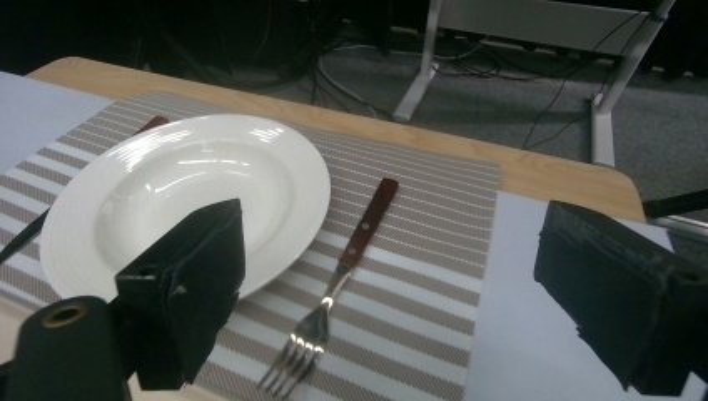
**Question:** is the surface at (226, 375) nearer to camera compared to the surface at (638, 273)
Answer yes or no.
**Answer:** No.

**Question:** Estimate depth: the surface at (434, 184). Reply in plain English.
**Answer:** Its depth is about 13.5 in.

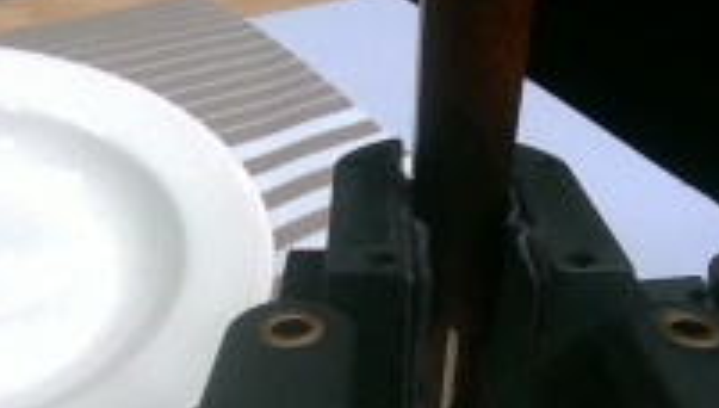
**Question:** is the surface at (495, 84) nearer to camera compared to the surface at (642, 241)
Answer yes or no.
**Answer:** Yes.

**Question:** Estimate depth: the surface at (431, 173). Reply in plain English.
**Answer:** Its depth is about 3.4 in.

